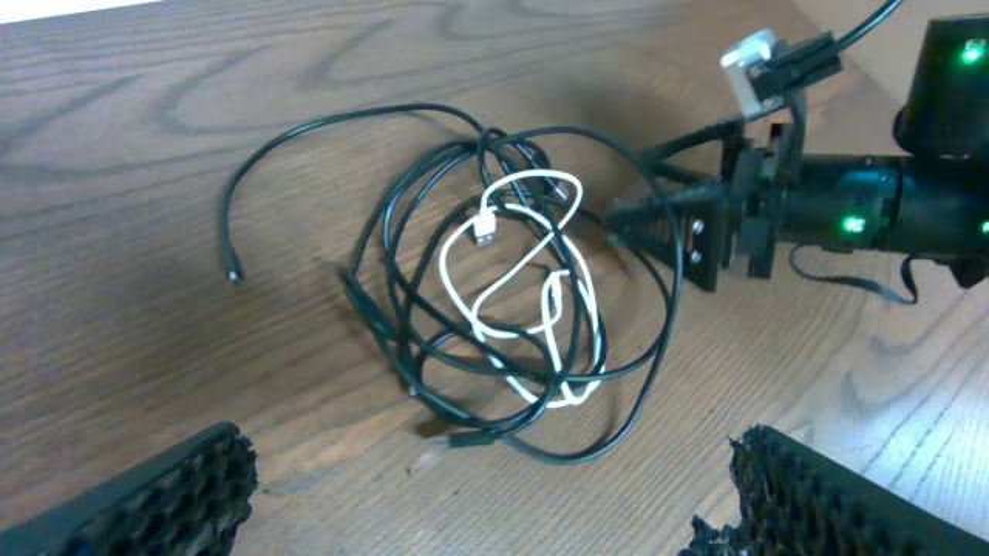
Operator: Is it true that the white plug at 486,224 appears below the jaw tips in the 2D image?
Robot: no
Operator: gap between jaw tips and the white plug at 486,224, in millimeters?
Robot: 271 mm
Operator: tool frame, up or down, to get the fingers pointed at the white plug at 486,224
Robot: down
